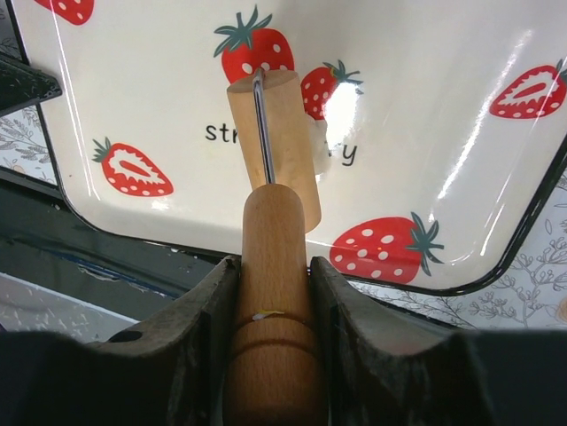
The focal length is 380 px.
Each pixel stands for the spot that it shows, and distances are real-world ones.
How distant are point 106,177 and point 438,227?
0.871 feet

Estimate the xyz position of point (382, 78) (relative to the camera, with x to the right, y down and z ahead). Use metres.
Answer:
(0.061, -0.082, 0.236)

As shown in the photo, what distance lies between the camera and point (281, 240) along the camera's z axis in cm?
14.2

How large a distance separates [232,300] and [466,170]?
0.657ft

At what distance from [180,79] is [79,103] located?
0.09 m

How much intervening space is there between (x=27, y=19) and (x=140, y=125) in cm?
9.6

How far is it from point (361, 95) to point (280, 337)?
0.18 meters

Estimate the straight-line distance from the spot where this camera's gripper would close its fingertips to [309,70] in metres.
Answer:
0.14

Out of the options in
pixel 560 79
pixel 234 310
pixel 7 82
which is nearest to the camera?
pixel 234 310

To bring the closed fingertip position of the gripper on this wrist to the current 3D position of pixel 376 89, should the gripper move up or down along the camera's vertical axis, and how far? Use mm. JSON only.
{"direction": "up", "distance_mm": 97}

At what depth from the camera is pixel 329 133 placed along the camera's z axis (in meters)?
0.26

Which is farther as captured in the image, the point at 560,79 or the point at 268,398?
the point at 560,79

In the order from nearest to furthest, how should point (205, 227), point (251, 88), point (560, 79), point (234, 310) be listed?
point (234, 310)
point (251, 88)
point (560, 79)
point (205, 227)

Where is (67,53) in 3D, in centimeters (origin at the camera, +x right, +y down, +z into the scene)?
(-14.8, -10.9, 26.0)

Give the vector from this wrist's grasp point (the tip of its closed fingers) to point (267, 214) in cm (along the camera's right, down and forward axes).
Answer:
(-0.3, -2.0, 0.3)

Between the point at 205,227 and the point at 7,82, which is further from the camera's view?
the point at 205,227

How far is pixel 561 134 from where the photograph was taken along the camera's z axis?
238mm

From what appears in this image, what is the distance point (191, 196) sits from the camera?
0.31 m

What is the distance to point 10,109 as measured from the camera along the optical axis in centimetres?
25.1

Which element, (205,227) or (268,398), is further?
(205,227)

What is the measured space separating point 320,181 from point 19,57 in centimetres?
23.4

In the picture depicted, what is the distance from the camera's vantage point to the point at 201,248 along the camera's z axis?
0.34 metres

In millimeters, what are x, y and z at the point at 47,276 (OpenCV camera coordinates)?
(-248, 67, 394)

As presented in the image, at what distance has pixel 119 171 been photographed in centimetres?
30.7

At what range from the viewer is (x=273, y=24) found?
22.9 centimetres

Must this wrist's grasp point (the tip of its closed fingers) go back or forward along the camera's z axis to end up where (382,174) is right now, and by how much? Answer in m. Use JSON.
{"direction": "forward", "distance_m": 0.122}

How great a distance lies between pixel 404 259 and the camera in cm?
30.8
